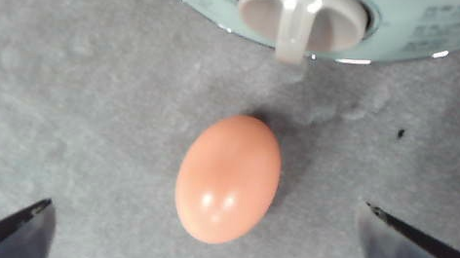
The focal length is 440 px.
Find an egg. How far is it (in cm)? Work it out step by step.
Location: (228, 180)
Endpoints: (198, 239), (258, 119)
Size in the image = √((258 − 198)² + (239 − 119)²) = 134 px
Actual size ≈ 5.8 cm
Depth = focal length × actual size / size in the image = 440 × 5.8 / 134 = 19.0 cm
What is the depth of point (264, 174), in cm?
18.4
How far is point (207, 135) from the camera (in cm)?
19.3
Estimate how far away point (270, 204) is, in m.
0.212
